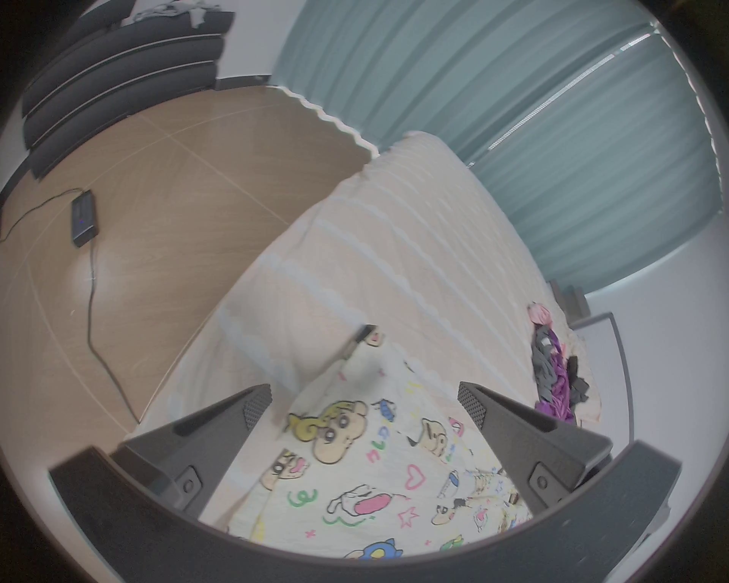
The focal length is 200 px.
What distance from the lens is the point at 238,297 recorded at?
16.5cm

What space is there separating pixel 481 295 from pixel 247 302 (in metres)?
0.380

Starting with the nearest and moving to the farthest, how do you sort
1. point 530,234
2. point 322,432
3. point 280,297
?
point 322,432
point 280,297
point 530,234

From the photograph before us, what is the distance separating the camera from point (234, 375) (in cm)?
11.9

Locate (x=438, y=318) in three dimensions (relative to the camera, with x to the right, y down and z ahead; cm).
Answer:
(9.9, 3.6, 25.0)

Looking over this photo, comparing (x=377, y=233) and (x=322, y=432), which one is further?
(x=377, y=233)

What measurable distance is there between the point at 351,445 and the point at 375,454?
0.071 ft

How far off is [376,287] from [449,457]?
20.0cm

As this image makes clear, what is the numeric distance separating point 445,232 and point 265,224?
58.9 cm

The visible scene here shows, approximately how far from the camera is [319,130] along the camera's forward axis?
41.84 inches

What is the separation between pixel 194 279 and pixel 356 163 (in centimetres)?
110.2

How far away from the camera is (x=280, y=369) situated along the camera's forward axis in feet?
0.440

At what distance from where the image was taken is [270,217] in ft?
2.139

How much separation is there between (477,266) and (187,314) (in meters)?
0.718

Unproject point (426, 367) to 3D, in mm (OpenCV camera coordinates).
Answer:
(71, 86, 209)

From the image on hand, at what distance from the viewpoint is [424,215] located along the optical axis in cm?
34.1

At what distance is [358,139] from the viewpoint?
124.4cm

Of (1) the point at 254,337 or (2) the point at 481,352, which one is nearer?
(1) the point at 254,337

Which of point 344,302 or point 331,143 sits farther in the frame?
point 331,143

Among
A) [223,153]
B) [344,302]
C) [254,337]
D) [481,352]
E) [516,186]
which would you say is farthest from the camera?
[516,186]

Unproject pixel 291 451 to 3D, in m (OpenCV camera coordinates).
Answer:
(-0.046, 0.102, 0.099)

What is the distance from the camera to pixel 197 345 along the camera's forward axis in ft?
0.434

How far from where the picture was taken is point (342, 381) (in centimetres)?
13.1
